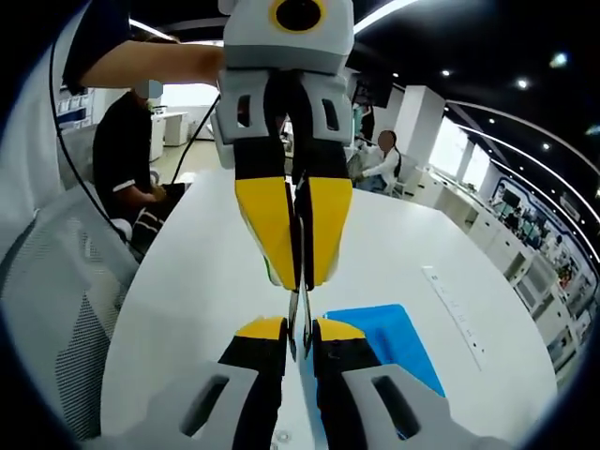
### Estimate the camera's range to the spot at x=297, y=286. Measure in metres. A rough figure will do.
approximately 0.08 m

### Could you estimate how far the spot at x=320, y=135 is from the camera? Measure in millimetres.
approximately 91 mm

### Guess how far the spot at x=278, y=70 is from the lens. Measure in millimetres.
approximately 95 mm

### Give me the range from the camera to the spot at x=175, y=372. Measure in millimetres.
approximately 139 mm

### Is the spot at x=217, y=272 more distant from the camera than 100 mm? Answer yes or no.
yes

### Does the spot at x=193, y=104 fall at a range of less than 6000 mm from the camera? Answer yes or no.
yes

